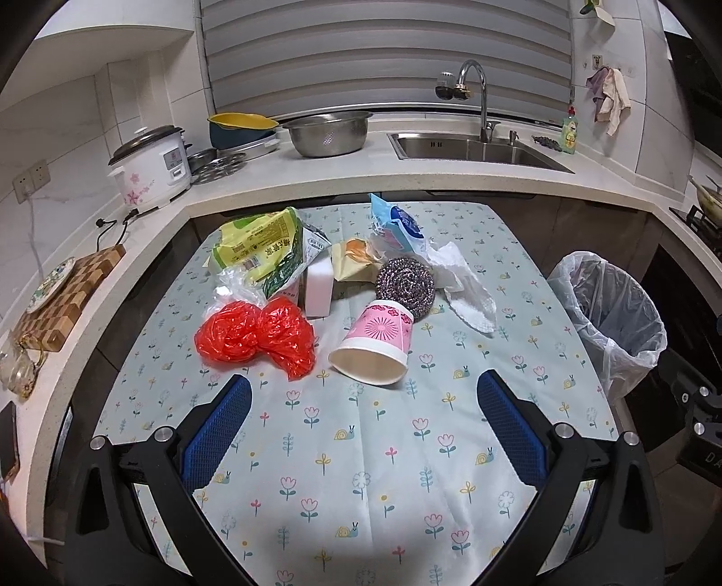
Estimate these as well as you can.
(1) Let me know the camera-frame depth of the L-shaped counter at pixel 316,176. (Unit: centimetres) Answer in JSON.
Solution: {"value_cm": 60}
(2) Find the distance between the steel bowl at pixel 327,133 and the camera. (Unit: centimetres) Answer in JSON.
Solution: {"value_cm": 67}
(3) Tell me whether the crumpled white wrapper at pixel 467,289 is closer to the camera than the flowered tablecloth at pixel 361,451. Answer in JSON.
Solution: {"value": false}
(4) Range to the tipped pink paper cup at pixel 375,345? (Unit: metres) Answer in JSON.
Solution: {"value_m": 0.26}
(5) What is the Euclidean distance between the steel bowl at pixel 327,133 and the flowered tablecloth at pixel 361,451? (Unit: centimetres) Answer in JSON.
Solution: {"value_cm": 74}
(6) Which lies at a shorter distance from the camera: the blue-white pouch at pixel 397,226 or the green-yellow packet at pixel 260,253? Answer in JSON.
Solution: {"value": "blue-white pouch"}
